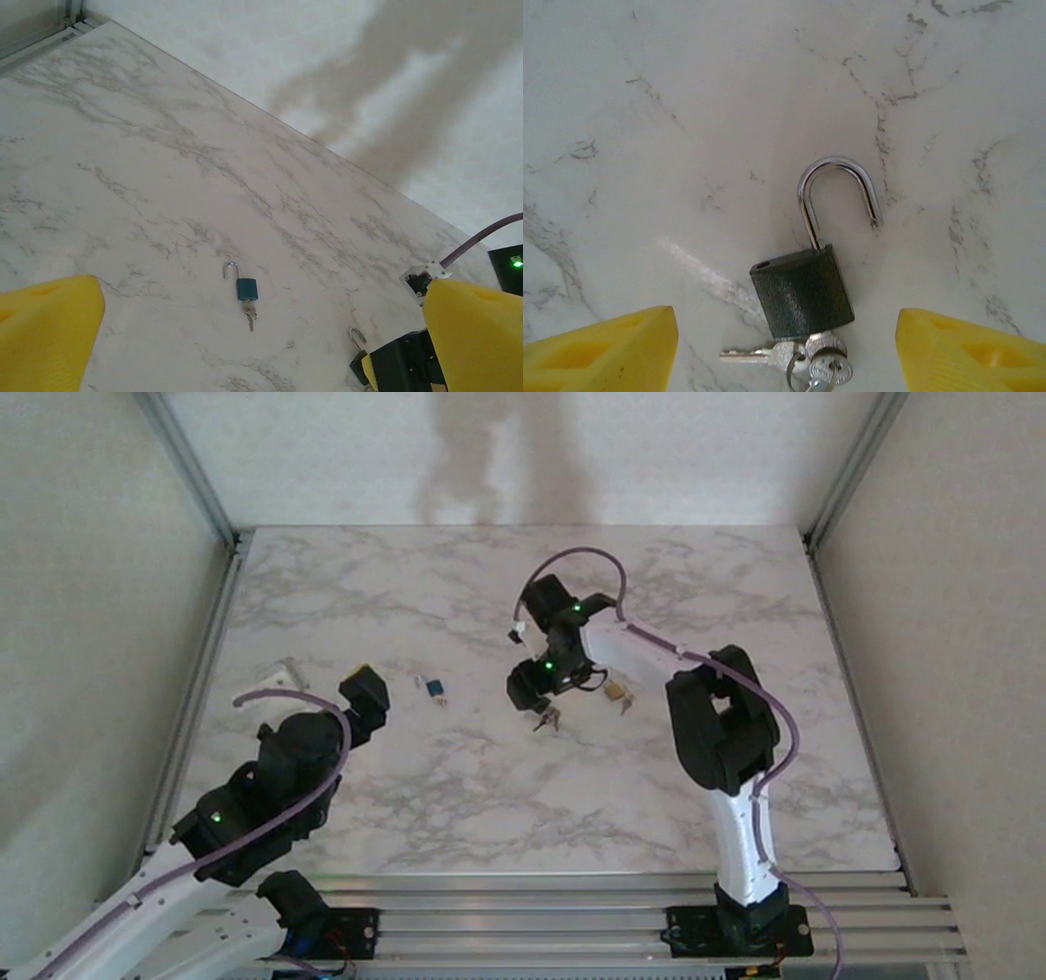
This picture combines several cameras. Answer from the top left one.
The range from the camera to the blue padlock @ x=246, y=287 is 0.385 meters.
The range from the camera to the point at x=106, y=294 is 0.316 meters.
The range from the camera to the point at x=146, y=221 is 0.385 meters.
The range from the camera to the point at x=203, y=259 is 0.391 meters.
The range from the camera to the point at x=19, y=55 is 0.459 meters.
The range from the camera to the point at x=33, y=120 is 0.392 meters.
